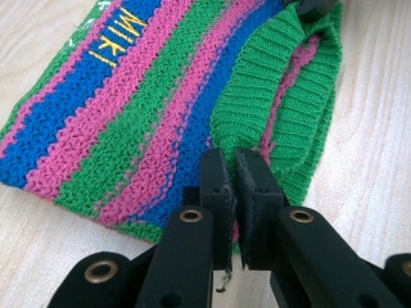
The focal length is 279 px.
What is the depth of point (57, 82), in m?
0.108
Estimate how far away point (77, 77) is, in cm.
11.1
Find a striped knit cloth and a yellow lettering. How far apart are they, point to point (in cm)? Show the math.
Striped knit cloth: pixel (144, 122), depth ≈ 10.4 cm
Yellow lettering: pixel (118, 33), depth ≈ 12.3 cm
Offset in the image plane ≈ 4.4 cm
Depth offset = 12.3 − 10.4 = 1.9 cm
Distance = √(offset in the image plane² + depth offset²) = √(4.4² + 1.9²) = 4.8 cm
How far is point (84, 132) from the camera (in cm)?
10.0
